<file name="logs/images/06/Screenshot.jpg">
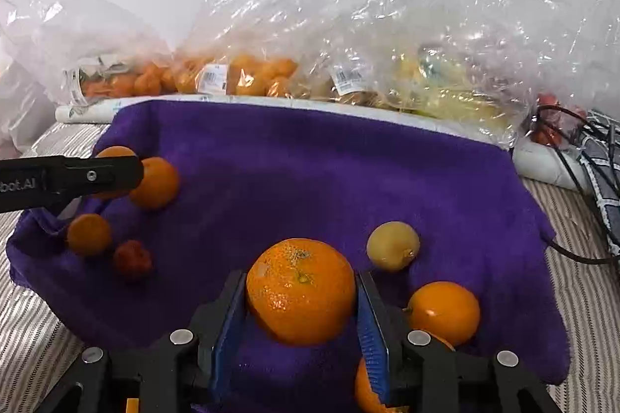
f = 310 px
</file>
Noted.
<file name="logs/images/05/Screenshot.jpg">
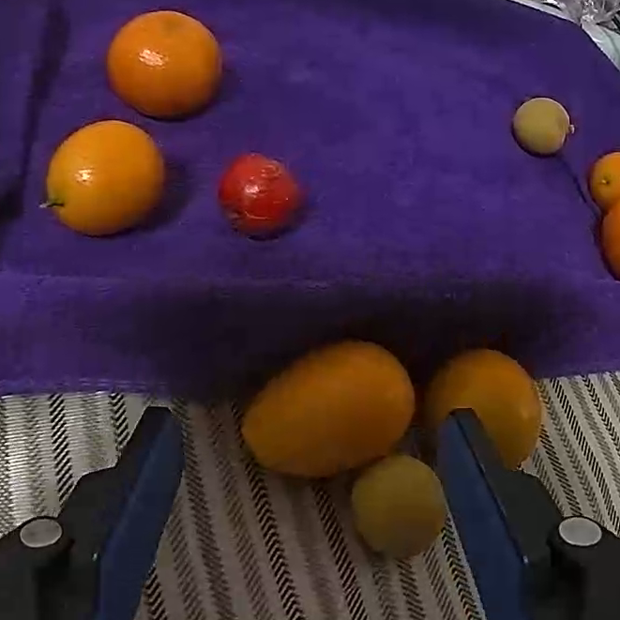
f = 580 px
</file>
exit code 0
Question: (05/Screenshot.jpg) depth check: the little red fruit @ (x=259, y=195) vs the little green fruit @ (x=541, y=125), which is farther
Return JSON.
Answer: {"value": "little green fruit"}

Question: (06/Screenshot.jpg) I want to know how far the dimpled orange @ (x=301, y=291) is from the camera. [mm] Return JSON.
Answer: {"value_mm": 98}

